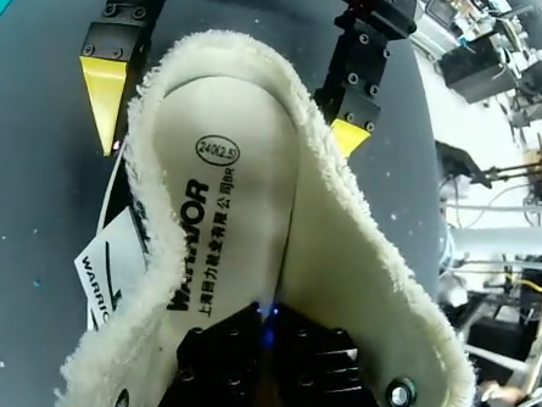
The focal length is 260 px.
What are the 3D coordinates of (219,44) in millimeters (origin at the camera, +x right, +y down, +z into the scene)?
(-19, -59, 81)

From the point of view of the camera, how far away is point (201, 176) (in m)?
0.093

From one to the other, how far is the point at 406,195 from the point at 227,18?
0.173 m

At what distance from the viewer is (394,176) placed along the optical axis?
16.7 cm

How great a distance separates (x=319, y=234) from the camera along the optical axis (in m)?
0.093

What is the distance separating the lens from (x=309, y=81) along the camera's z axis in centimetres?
14.8

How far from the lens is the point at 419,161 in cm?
18.3

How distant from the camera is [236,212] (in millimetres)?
98

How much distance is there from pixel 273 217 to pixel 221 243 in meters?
0.023

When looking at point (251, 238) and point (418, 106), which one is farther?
point (418, 106)

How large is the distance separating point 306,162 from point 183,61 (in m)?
0.059

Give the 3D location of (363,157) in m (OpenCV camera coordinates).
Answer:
(0.059, -0.030, 0.157)

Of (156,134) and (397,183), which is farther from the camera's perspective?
(397,183)

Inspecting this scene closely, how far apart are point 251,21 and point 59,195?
0.499 ft

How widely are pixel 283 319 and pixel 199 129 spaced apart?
0.265 feet

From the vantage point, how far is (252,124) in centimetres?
9.8

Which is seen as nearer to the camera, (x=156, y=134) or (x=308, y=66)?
(x=156, y=134)

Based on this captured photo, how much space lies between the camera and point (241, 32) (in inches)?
5.31

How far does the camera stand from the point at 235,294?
9.8 centimetres

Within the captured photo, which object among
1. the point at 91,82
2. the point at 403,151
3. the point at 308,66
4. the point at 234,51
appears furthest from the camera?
the point at 403,151

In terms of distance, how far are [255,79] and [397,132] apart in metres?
0.130

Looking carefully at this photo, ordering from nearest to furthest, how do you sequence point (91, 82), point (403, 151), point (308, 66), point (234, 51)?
1. point (91, 82)
2. point (234, 51)
3. point (308, 66)
4. point (403, 151)

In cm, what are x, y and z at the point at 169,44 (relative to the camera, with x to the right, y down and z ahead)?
(-5.6, -9.1, 11.8)
